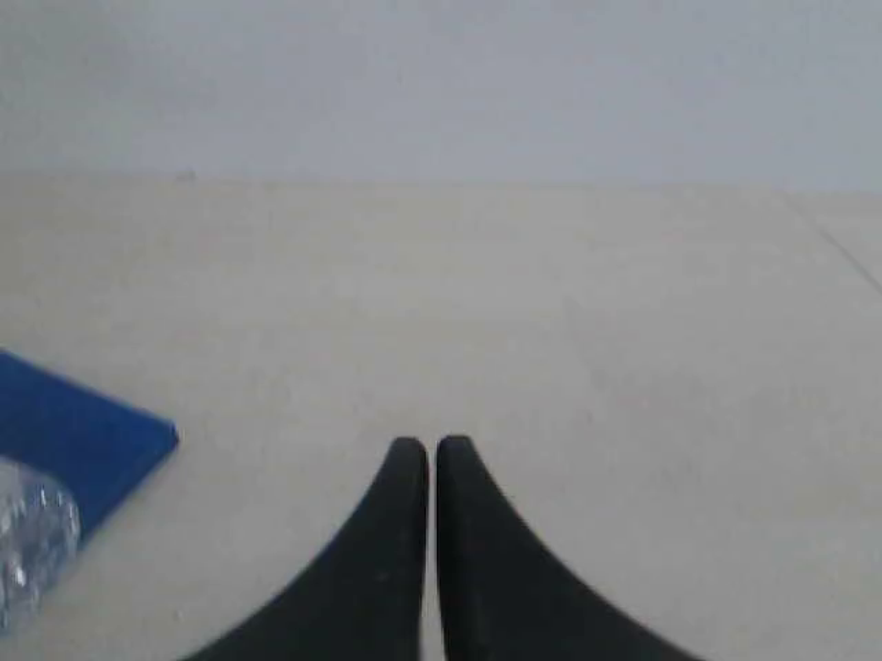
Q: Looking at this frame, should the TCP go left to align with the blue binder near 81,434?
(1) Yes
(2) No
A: (1) Yes
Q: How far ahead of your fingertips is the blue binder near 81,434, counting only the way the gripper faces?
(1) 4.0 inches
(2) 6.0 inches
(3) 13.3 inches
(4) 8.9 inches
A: (4) 8.9 inches
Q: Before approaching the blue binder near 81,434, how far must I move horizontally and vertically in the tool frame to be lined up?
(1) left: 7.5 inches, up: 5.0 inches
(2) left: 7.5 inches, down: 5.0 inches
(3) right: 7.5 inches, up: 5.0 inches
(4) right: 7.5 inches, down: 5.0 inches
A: (2) left: 7.5 inches, down: 5.0 inches
